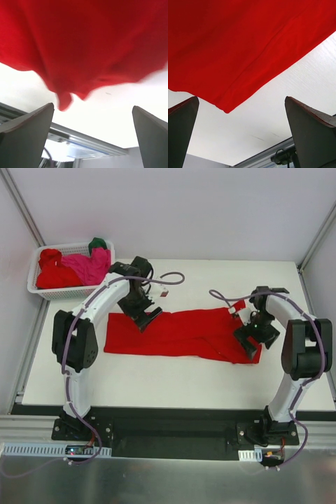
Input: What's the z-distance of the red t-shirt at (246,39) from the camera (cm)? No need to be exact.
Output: 21 cm.
